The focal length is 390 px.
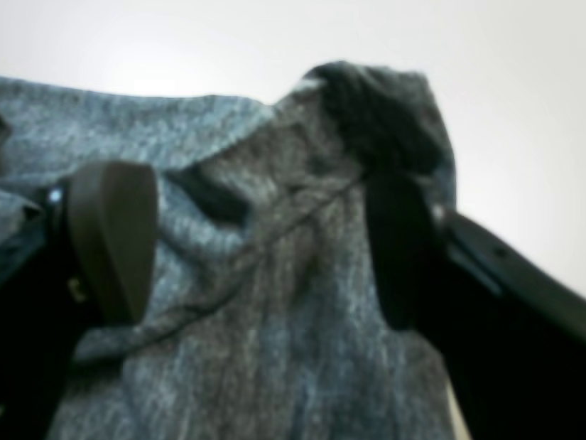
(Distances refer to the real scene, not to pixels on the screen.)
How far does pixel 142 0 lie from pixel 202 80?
0.07 m

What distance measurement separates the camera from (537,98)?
0.17 metres

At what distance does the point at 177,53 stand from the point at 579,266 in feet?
0.61

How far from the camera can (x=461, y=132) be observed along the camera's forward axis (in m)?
0.17

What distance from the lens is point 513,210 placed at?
15.4 cm

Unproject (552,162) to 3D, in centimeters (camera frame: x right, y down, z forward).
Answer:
(10.2, -2.3, 16.3)

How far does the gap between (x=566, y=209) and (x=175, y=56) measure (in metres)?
0.18

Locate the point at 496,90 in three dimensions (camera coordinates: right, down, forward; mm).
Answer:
(87, -56, 176)

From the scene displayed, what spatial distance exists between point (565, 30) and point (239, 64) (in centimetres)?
15.2

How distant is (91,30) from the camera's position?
0.616ft

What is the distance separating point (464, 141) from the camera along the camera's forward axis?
0.545 ft

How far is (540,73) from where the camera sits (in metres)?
0.18

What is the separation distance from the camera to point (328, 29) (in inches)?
7.43

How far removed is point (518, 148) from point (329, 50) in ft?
0.30

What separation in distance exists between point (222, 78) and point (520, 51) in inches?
5.34

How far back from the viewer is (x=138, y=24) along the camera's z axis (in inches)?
7.46

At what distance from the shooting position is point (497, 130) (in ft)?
0.55

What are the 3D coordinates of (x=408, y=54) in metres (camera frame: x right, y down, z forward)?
(0.052, -0.076, 0.184)
